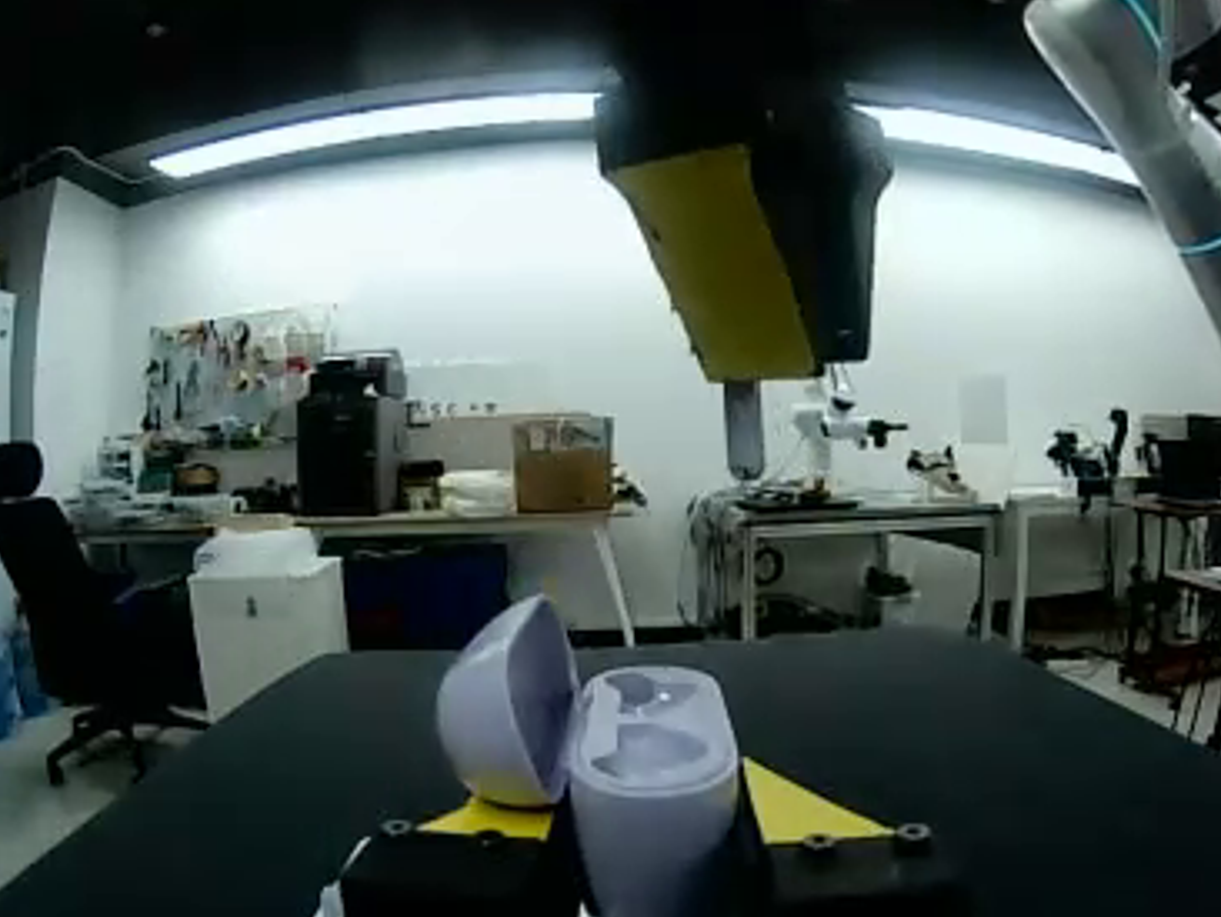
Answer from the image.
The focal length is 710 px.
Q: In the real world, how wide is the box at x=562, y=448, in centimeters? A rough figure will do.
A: 33 cm.
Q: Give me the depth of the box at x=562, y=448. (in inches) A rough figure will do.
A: 98 in.
